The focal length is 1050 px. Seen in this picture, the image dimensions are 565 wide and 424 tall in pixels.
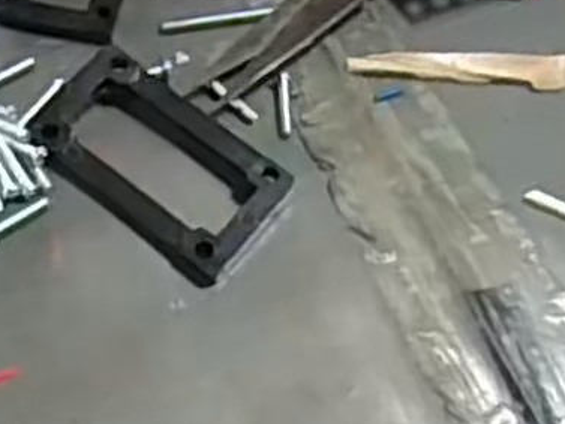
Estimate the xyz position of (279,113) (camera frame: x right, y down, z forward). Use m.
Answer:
(-0.001, -0.032, 0.337)

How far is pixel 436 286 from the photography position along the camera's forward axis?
31.7 centimetres

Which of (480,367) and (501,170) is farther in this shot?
(501,170)

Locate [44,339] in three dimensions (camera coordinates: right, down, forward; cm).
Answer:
(-6.6, 3.5, 29.0)

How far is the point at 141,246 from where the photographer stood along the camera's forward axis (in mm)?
307

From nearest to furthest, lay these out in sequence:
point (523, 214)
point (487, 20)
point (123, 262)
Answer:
point (123, 262), point (523, 214), point (487, 20)

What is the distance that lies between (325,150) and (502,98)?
6.7 centimetres

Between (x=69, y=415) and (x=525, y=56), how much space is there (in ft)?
0.636

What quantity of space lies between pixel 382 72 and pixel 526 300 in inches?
3.48

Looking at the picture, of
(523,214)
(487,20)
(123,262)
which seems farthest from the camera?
(487,20)

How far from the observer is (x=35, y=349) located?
0.289 m

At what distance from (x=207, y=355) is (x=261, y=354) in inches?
0.61

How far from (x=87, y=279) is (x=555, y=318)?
13.7 cm

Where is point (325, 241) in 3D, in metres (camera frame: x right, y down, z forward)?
(0.013, 0.009, 0.317)

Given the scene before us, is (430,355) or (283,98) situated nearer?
(430,355)

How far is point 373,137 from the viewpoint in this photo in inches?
13.32

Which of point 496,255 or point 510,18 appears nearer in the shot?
point 496,255

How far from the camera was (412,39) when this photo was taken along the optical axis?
1.197 feet

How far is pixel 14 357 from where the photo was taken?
28.7 cm

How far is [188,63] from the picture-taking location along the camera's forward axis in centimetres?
34.0

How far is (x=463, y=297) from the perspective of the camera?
0.317m

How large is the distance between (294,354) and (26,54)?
13.0cm

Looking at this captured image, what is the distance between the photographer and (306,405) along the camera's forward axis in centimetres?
29.5
